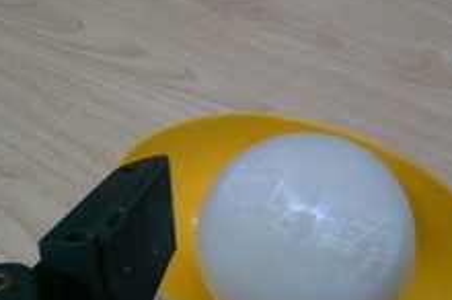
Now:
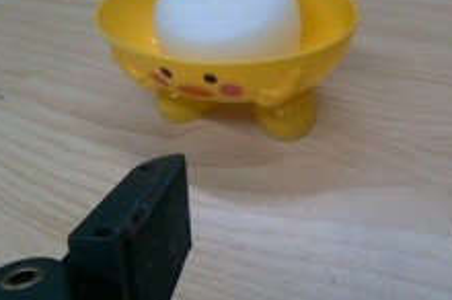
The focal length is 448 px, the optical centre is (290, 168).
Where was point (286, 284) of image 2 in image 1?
out of view
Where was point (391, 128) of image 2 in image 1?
out of view
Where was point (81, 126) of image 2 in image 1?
hidden
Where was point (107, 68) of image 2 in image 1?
hidden
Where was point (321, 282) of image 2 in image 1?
out of view
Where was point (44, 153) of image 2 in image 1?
out of view
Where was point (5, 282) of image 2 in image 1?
on the gripper
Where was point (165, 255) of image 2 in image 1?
on the gripper
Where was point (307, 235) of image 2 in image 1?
out of view
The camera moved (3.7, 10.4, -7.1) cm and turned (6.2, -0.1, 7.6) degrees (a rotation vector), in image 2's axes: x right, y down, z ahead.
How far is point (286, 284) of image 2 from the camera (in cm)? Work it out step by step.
Match in image 1: out of view, so can't triangulate
Depth ≈ 17.9 cm
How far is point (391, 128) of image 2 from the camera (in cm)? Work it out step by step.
Match in image 1: out of view, so can't triangulate
Depth ≈ 22.1 cm
